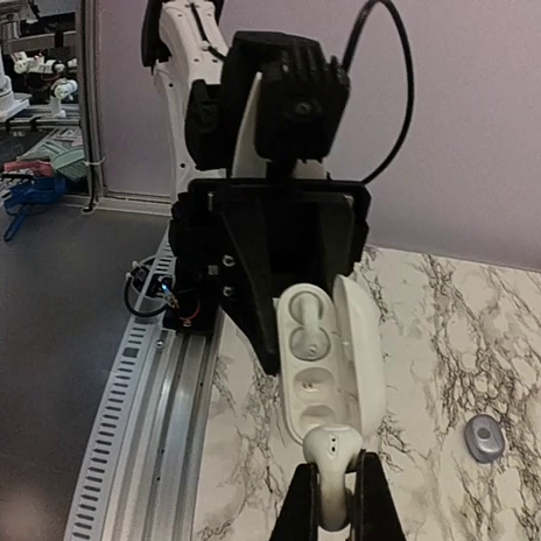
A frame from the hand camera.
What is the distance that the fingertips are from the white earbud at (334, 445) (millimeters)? 13 millimeters
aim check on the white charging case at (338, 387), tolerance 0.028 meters yes
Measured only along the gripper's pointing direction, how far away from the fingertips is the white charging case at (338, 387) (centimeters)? 5.4 centimeters
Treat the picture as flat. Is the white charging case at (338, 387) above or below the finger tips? above
